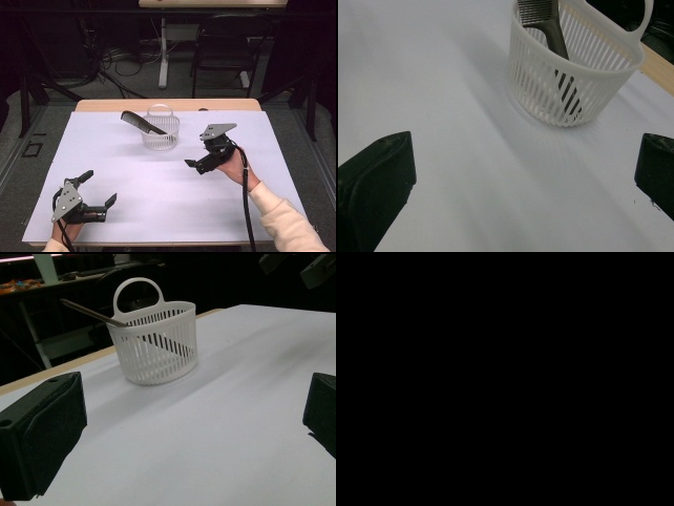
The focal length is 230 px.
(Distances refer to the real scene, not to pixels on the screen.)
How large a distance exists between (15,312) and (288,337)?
1.64 metres

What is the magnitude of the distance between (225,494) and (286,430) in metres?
0.10

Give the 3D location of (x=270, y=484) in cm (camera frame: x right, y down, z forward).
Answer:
(8.4, 8.6, 18.3)

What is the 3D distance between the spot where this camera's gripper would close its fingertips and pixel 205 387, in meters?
0.21

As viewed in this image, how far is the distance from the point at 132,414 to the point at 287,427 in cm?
18.0

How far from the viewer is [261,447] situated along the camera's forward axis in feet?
0.71

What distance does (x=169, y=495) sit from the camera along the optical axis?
18.9 centimetres

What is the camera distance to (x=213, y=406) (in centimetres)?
28.2

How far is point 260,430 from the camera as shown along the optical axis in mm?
236

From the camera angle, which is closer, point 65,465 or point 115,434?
point 65,465

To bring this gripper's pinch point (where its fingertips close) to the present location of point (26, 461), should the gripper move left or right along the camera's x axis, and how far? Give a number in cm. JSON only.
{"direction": "left", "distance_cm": 5.2}

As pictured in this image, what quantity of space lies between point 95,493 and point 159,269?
3.650 ft

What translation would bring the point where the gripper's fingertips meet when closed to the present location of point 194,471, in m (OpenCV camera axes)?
(0.009, 0.081, 0.094)

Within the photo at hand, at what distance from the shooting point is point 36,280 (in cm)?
118.8

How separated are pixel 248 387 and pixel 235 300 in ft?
2.88

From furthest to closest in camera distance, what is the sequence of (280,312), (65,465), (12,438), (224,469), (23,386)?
1. (280,312)
2. (23,386)
3. (65,465)
4. (224,469)
5. (12,438)

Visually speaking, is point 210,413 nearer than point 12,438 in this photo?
No

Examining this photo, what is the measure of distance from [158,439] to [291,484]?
13.2 cm

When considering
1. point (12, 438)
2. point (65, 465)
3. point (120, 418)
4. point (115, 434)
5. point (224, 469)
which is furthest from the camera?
point (120, 418)

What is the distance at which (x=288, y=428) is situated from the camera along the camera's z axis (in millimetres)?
232

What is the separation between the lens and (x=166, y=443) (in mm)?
240

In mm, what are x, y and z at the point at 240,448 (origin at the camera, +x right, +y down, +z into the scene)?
(70, 67, 219)

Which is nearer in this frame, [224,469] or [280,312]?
[224,469]

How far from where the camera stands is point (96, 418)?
29.6 centimetres

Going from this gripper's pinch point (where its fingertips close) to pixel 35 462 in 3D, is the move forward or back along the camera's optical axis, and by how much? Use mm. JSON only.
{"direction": "back", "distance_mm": 47}

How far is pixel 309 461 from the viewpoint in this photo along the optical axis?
0.20 meters

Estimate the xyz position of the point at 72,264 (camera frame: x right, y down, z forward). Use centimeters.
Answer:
(-64.6, -77.6, 156.0)
